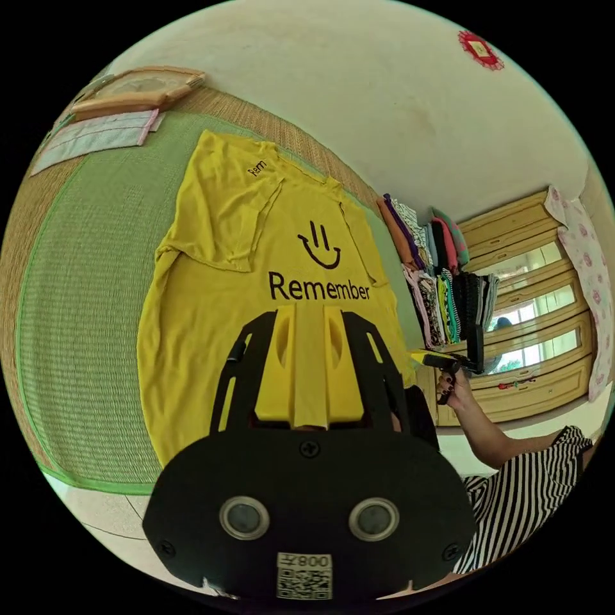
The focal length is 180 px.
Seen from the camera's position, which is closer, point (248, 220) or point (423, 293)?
point (248, 220)

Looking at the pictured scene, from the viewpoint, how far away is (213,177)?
268mm

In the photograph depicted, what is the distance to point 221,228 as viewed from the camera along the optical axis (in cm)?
27.5

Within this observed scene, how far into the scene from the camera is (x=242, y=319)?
27.2cm

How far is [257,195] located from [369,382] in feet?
1.39

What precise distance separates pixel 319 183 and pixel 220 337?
61.1 centimetres

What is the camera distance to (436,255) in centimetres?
120.7

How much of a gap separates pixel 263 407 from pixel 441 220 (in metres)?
1.75

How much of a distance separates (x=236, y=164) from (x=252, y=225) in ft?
0.61

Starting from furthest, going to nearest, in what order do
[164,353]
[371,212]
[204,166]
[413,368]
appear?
[371,212] > [413,368] > [204,166] > [164,353]

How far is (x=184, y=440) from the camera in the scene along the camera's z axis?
15.8 centimetres

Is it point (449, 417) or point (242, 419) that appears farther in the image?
point (449, 417)

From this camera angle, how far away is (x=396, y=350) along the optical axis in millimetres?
583

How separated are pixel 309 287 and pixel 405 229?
2.806ft

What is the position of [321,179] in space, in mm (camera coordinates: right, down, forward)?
(48, -495, 570)

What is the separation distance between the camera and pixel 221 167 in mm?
284

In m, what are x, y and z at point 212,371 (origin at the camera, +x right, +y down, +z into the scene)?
(-0.133, 0.082, 0.219)

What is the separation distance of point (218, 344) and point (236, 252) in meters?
0.16

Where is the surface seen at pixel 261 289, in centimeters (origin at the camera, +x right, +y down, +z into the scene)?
(-8.5, -3.8, 31.0)

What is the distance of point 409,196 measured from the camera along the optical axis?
1.12 m

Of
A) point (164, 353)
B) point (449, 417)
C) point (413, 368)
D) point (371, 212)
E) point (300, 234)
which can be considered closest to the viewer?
point (164, 353)

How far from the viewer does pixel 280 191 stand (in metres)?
0.40

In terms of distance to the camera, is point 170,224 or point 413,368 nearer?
point 170,224
